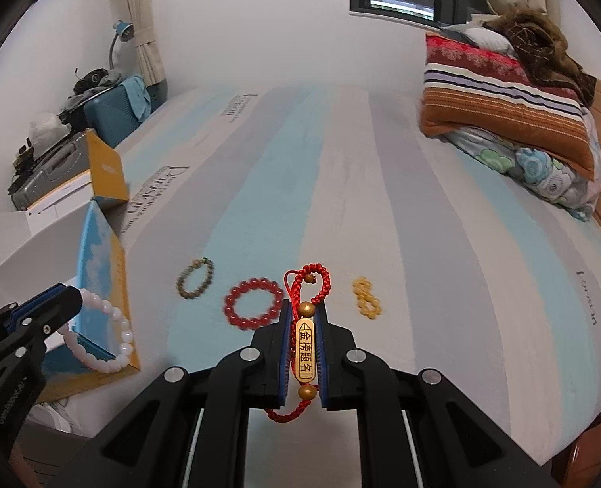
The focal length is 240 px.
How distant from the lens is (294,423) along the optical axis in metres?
0.197

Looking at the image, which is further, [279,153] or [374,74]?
[374,74]

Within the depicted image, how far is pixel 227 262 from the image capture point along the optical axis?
0.338 metres

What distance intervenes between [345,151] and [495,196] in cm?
42.3

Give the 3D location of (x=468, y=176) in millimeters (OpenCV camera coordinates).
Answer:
(463, -190, 539)

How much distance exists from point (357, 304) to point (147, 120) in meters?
1.136

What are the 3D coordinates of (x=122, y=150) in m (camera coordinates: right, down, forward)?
(-0.652, -0.346, 0.671)

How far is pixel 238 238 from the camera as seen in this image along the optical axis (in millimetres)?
372

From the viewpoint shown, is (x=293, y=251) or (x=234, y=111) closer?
(x=293, y=251)

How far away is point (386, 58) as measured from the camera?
0.809 m

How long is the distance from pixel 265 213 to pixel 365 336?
0.847ft

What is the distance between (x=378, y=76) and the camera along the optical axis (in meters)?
0.885

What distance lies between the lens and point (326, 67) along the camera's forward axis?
2.932ft

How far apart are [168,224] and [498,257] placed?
60.7cm

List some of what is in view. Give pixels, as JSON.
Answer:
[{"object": "red braided cord bracelet", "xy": [307, 339]}]

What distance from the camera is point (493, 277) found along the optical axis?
0.306 meters

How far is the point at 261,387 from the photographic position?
0.066 m

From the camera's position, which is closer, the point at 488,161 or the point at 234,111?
the point at 488,161
